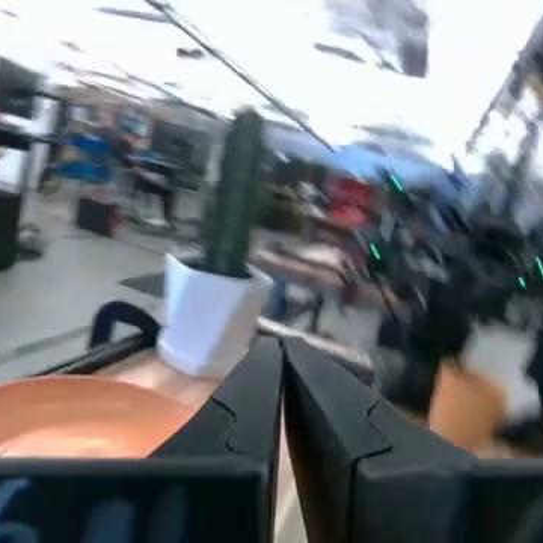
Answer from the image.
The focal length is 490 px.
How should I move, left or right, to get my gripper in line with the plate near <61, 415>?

left

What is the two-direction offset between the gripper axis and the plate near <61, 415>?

7.1 inches left / 8.9 inches down

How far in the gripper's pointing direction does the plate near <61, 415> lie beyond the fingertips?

~11.4 inches

